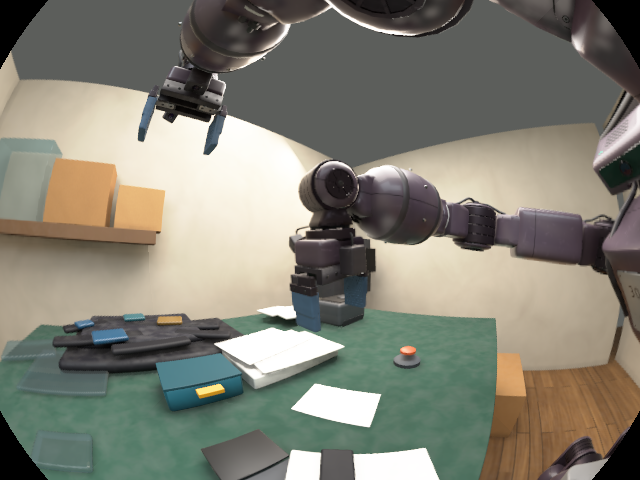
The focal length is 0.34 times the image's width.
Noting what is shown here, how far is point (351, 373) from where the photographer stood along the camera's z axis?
0.562m

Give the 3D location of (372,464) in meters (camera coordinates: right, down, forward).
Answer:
(0.078, 0.332, 0.193)

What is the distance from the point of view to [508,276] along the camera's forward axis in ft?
4.456

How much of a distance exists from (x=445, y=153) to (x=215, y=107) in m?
2.184

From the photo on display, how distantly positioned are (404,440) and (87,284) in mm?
1533

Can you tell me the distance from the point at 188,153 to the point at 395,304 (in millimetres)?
2279

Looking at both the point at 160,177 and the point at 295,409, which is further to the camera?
the point at 160,177

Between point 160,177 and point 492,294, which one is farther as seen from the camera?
point 492,294

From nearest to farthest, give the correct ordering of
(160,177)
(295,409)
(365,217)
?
(365,217) → (295,409) → (160,177)

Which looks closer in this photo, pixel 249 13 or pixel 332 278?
pixel 249 13

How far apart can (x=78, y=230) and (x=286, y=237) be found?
59.79 inches

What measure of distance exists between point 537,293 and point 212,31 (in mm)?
2276

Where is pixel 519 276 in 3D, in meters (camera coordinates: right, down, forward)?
(1.687, 0.309, 1.284)

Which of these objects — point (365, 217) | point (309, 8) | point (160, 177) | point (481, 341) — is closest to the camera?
point (309, 8)

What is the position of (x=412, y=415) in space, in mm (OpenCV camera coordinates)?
(198, 376, 332)

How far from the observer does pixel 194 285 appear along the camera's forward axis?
122.9 centimetres

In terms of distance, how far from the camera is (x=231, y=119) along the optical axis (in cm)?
145.7

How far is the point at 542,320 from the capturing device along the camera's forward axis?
1.065m

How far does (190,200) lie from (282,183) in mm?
812

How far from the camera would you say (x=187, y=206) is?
1.225 m

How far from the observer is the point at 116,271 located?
859mm

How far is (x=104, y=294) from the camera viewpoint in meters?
0.783

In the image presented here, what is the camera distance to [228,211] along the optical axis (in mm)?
1446
